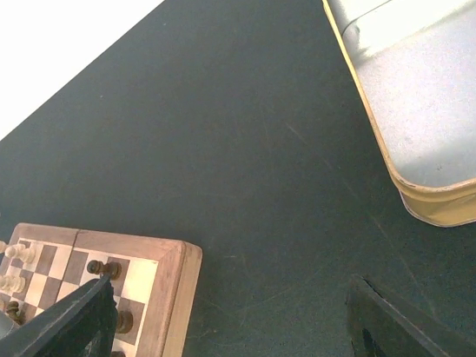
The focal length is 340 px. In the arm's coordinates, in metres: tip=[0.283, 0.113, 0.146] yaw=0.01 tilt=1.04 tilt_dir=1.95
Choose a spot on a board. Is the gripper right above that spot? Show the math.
Board: at (155, 285)
Where the gripper would land: (355, 325)
Offset right in the picture ≈ -0.139 m
Offset up in the picture ≈ 0.033 m
Picture right, in the arm's axes = (cos(yaw), sin(yaw)) = (cos(0.01), sin(0.01)) = (1.000, 0.010)
Picture up, in the arm's axes = (-sin(yaw), cos(yaw)) = (-0.010, 1.000)
Move = offset right × picture right + offset up × picture up = -0.139 × (1.000, 0.010) + 0.033 × (-0.010, 1.000) = (-0.139, 0.032) m
Target = tip + move = (0.283, 0.113) + (-0.139, 0.032) = (0.144, 0.145) m
Distance to move = √((-0.139)² + 0.032²) = 0.143 m
Lined up (within 0.02 m)? 0.143 ≥ 0.02, so no
